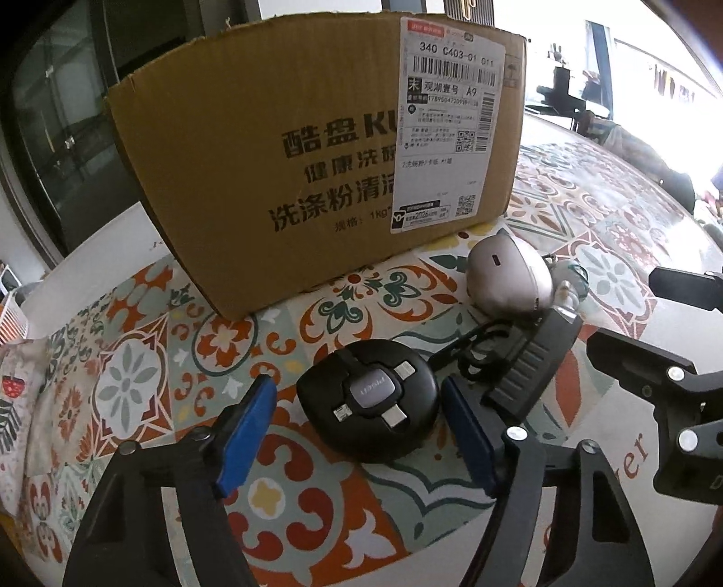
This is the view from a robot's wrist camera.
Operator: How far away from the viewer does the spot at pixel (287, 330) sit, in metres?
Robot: around 0.161 m
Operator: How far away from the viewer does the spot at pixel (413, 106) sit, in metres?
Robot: around 0.111 m
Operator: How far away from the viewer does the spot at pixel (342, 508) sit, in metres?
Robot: around 0.097 m
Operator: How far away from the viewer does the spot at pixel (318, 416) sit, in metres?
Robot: around 0.103 m
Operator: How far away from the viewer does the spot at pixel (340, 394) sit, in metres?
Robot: around 0.105 m
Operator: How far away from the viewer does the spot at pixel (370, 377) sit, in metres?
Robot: around 0.108 m
